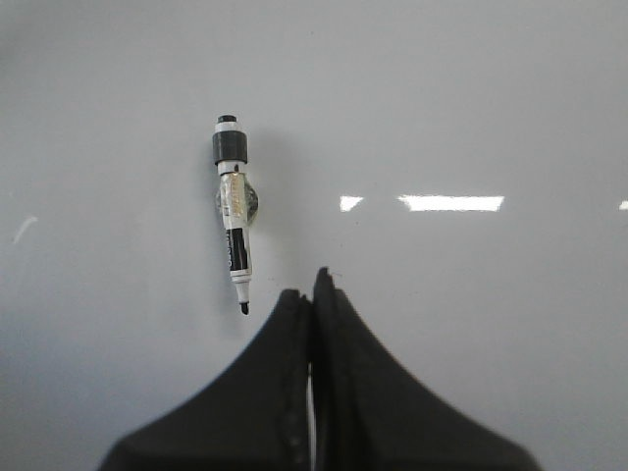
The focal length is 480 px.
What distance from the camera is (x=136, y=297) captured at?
0.36m

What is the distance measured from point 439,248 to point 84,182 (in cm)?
26.9

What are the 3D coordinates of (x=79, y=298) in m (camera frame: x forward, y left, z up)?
(0.358, 0.173, -0.063)

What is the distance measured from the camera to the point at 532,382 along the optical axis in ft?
1.15

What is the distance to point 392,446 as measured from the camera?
58 millimetres

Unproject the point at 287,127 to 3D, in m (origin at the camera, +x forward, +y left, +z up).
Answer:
(0.366, 0.020, 0.066)

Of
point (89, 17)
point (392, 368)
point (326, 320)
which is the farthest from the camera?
point (89, 17)

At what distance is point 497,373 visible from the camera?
35.2cm

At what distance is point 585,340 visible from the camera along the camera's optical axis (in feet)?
1.16

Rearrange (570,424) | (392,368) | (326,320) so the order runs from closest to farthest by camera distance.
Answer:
(392,368) → (326,320) → (570,424)

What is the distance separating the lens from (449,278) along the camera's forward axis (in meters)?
0.36

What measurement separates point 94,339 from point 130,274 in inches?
2.14

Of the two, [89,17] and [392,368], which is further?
[89,17]

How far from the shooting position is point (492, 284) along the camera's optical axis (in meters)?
0.35

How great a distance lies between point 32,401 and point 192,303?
0.456 feet

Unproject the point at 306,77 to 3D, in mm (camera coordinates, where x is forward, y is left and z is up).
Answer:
(369, 6, 105)

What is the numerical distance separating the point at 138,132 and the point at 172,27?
86 millimetres

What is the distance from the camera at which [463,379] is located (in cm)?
35.2

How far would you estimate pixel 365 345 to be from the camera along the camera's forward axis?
9.3cm

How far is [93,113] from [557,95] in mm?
351

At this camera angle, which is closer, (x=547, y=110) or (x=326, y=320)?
(x=326, y=320)

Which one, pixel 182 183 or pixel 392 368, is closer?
pixel 392 368

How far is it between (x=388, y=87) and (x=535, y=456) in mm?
291
